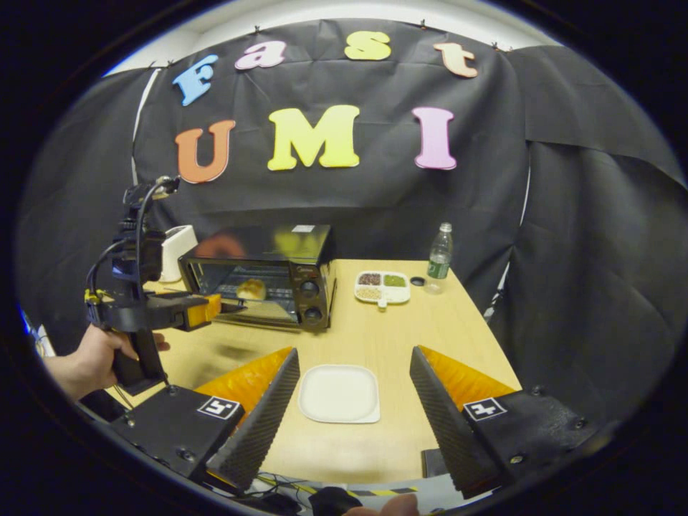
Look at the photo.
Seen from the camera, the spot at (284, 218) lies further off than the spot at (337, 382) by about 20.7 inches.
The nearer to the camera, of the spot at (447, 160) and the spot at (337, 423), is the spot at (337, 423).
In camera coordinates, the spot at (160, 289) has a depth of 24.1 inches.
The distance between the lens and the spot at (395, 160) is 30.5 inches.
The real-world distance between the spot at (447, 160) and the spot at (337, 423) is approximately 37.8 inches.
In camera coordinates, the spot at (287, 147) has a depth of 30.7 inches.
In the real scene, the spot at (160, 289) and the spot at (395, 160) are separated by 39.9 inches, point to point.
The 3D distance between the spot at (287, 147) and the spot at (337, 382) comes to 34.6 inches.
